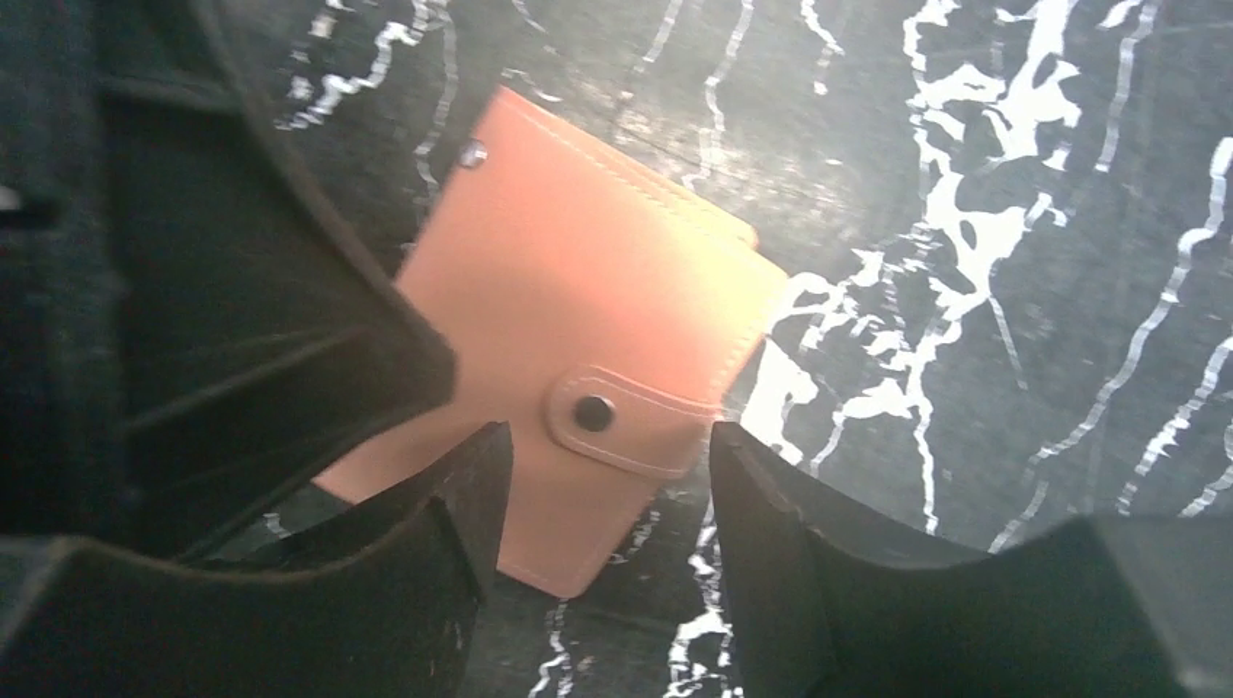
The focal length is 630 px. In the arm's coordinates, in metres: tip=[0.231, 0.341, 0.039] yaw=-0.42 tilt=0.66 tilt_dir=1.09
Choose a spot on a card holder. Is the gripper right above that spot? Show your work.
Card holder: pixel (592, 284)
Where the gripper would land: (608, 429)
Error right in the picture ≈ -0.003 m
Error up in the picture ≈ 0.035 m
Picture right, in the arm's axes = (cos(yaw), sin(yaw)) = (cos(-0.42), sin(-0.42)) = (0.913, -0.408)
Picture up, in the arm's axes = (-sin(yaw), cos(yaw)) = (0.408, 0.913)
Move = error right × picture right + error up × picture up = -0.003 × (0.913, -0.408) + 0.035 × (0.408, 0.913) = (0.012, 0.033) m
Target = tip + move = (0.231, 0.341) + (0.012, 0.033) = (0.243, 0.374) m
Length of the move = √(0.012² + 0.033²) = 0.035 m
Lined up (within 0.02 m)? 0.035 ≥ 0.02, so no
